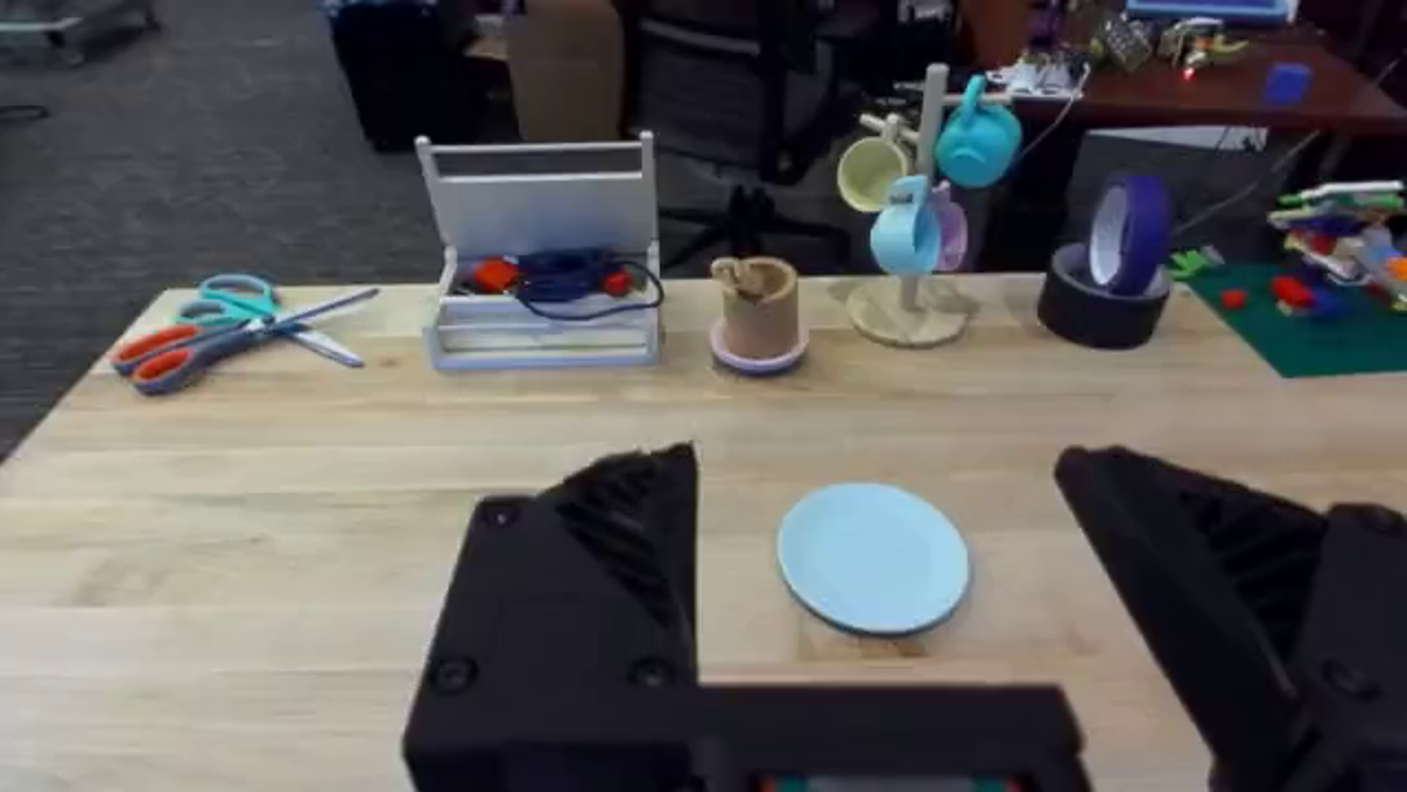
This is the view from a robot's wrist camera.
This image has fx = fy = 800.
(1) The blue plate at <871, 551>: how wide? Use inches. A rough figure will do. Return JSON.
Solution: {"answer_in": 4}
